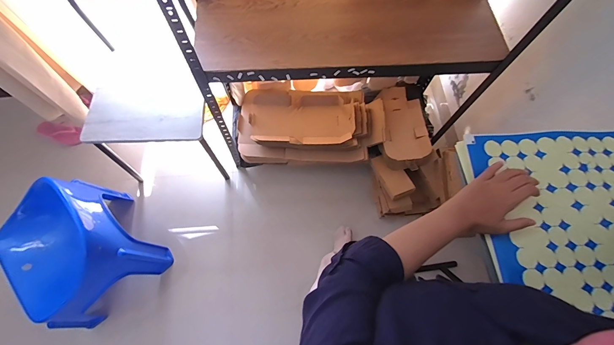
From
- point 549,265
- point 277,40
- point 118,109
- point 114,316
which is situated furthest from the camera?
point 114,316

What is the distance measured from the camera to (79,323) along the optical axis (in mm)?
1135

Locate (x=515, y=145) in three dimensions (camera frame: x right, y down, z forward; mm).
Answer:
(359, -46, 510)

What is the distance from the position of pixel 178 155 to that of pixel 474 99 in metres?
1.369

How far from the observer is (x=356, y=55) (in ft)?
2.852

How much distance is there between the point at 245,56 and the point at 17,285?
3.537 feet

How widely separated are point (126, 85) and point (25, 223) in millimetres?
597

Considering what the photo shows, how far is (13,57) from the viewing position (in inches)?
39.96

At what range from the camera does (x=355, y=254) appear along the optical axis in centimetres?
36.2

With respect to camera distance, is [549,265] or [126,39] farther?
[126,39]

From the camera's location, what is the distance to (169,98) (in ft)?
3.574

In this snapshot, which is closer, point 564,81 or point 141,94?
point 564,81

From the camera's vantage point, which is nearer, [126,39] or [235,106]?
[126,39]

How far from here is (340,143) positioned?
128.2cm

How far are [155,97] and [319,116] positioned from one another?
2.164ft

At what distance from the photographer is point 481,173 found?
47.9 cm

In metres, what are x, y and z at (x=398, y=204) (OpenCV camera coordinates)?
(0.385, 0.137, 1.254)

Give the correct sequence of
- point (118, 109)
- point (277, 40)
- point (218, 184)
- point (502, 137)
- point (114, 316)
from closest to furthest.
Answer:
point (502, 137) < point (277, 40) < point (118, 109) < point (114, 316) < point (218, 184)

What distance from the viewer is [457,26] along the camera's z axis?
3.039 ft

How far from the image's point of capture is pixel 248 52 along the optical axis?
32.97 inches

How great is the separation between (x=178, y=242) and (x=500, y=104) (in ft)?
5.133

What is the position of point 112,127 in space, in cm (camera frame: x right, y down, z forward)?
(-68.9, -16.0, 105.2)

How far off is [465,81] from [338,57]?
2.751ft
